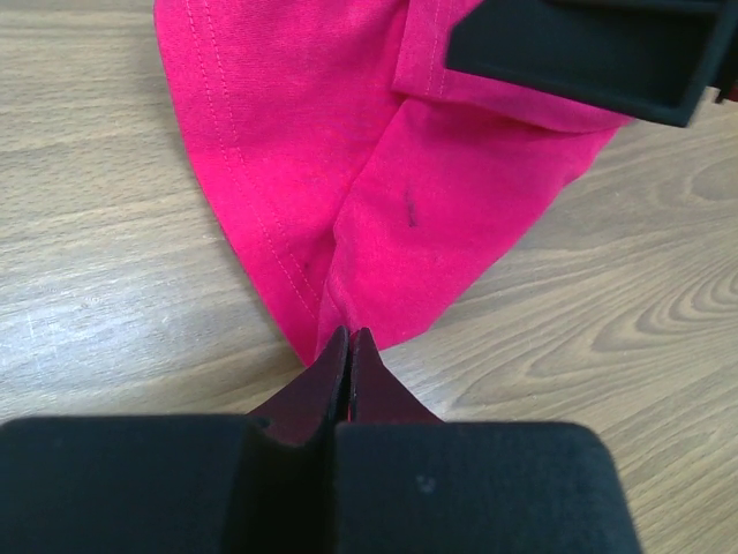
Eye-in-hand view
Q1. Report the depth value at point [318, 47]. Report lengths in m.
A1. approx. 0.182 m

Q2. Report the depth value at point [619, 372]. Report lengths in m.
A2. approx. 0.248 m

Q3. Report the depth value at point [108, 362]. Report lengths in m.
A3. approx. 0.163 m

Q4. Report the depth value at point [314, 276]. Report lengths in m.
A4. approx. 0.188 m

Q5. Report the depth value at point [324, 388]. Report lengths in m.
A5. approx. 0.093 m

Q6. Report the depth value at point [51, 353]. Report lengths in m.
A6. approx. 0.157 m

